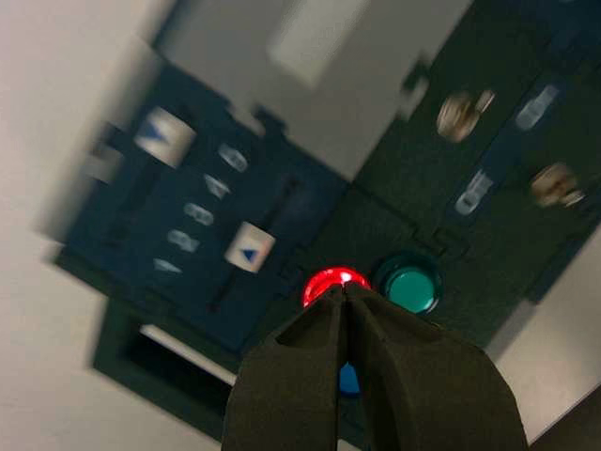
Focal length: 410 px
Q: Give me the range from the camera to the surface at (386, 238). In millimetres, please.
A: About 188 mm from the camera.
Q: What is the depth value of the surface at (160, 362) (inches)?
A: That's 8.5 in.
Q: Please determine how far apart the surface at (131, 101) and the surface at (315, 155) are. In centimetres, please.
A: Straight line: 8.5 cm.
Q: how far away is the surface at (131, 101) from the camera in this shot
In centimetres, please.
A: Roughly 18.4 cm.
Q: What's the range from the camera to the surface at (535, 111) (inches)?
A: Around 7.0 in.
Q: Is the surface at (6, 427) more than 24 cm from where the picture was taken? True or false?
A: true
